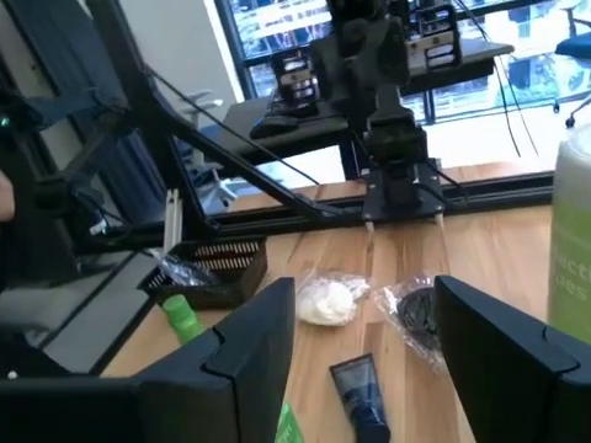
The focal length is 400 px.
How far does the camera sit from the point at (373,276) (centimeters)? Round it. Its depth is about 51cm.
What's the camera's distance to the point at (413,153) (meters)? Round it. I'd say 0.56m.
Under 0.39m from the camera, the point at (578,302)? Yes.
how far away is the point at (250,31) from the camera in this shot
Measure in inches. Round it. It's about 135in away.
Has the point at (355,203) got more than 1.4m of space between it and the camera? No.
